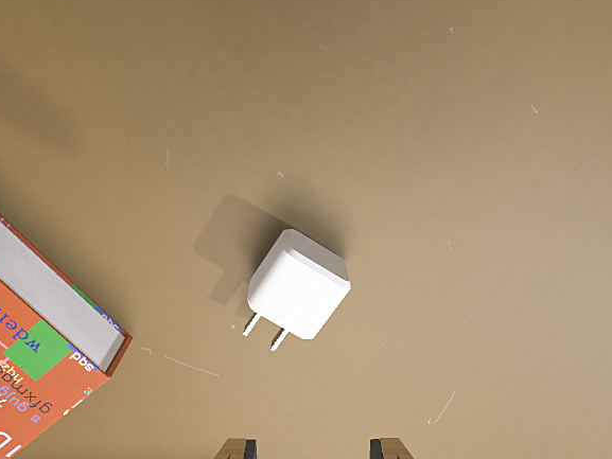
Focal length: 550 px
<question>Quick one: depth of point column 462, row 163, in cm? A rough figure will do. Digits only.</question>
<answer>21</answer>
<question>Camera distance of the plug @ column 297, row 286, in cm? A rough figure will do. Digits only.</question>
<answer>20</answer>
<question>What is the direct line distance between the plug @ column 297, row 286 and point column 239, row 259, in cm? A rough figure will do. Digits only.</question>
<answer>4</answer>
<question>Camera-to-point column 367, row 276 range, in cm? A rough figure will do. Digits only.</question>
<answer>22</answer>
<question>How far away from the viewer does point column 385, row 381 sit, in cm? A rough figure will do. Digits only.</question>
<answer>24</answer>
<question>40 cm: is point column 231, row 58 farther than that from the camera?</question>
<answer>Nope</answer>
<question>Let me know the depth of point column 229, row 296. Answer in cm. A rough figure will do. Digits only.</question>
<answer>23</answer>
